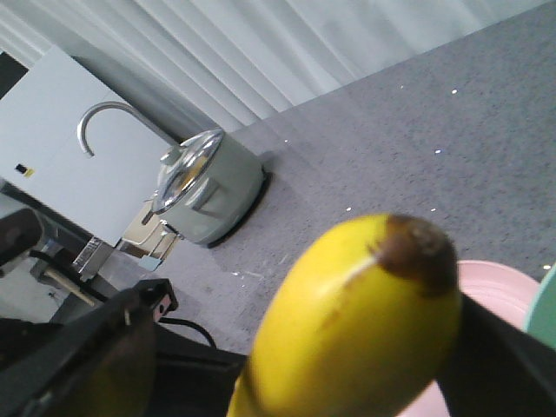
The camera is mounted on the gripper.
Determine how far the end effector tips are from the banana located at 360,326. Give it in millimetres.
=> Close to 42 mm.
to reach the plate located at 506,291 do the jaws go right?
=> yes
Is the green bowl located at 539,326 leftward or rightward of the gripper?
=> That's right.
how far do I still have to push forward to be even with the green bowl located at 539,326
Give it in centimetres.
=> I'd say 9.8 cm.
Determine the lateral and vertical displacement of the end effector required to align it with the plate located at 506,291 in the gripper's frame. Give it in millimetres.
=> To line the gripper up with the plate located at 506,291 in its own frame, it should move 183 mm right and 122 mm down.
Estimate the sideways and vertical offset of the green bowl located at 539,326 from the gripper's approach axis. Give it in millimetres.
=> It's 140 mm right and 76 mm down in the gripper's frame.
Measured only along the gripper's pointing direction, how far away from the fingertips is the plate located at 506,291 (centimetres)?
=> 20.4 cm forward.
